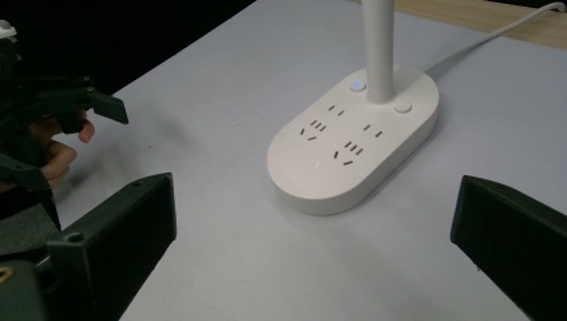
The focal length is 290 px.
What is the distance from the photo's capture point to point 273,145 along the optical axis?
27.4 cm

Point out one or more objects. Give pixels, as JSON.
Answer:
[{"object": "cable", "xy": [496, 32]}]

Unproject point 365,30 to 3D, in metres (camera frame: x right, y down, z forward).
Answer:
(0.062, -0.098, 0.219)

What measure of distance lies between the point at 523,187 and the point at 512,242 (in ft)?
0.624

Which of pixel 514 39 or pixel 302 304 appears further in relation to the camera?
pixel 514 39

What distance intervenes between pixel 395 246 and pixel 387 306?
0.142ft

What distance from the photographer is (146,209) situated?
76 mm

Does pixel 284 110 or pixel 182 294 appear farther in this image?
pixel 284 110

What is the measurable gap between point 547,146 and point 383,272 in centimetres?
16.8

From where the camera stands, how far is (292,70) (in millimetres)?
389

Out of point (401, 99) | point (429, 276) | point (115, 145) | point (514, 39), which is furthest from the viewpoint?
point (115, 145)

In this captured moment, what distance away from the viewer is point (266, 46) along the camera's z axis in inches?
17.53

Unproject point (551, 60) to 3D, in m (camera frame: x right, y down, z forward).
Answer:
(0.260, -0.096, 0.281)

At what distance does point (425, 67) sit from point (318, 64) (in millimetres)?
128

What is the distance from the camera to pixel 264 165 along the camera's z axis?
11.98 inches

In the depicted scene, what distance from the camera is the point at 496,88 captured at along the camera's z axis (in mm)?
279

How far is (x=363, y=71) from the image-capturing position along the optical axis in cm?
30.3

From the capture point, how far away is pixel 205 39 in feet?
1.704
